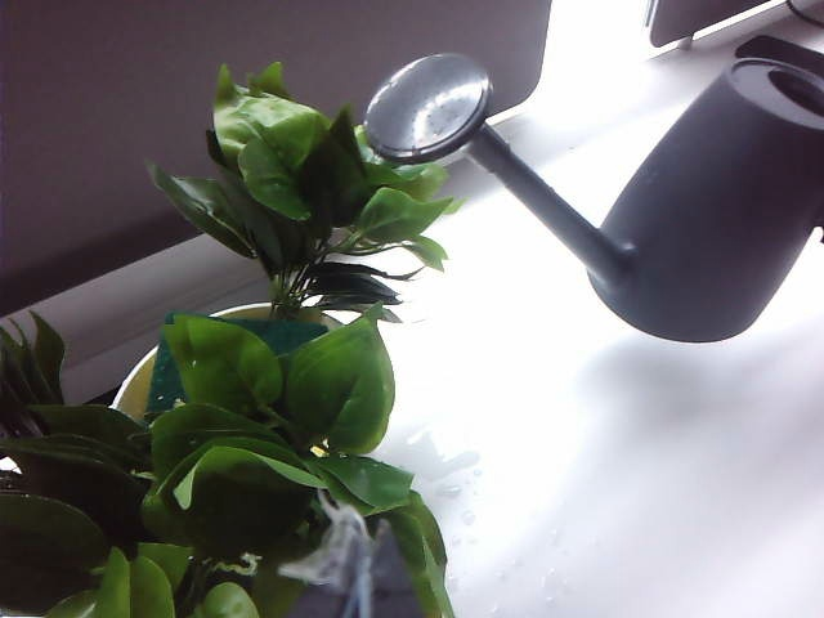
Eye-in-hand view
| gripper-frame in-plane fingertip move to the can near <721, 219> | 19.4 cm right, 4.9 cm down |
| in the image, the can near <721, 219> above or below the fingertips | above |
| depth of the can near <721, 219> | 36.9 cm |
